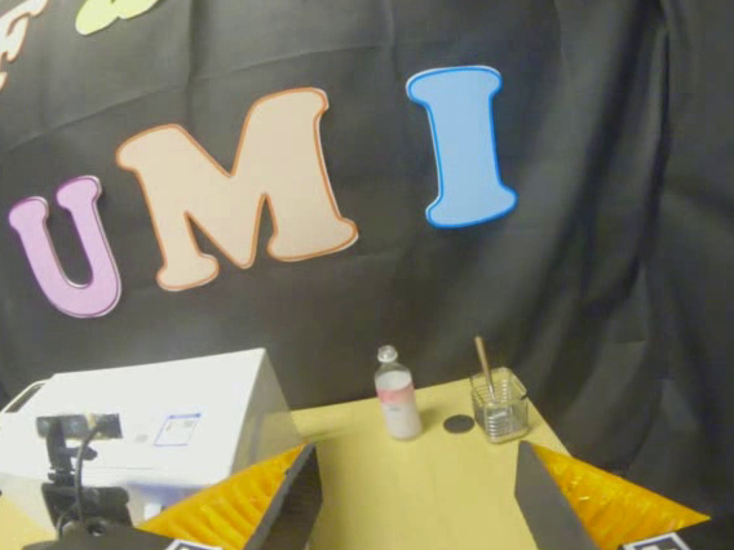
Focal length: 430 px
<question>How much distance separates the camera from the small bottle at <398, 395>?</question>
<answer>24.3 inches</answer>
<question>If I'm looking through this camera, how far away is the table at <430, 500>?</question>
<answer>19.7 inches</answer>
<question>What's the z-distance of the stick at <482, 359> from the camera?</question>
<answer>25.9 inches</answer>
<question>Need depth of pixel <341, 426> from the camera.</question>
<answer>28.1 inches</answer>
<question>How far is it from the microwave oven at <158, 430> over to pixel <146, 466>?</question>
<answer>2.7 inches</answer>
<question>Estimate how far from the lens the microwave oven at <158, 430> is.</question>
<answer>15.6 inches</answer>
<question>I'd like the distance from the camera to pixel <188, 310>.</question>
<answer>27.8 inches</answer>
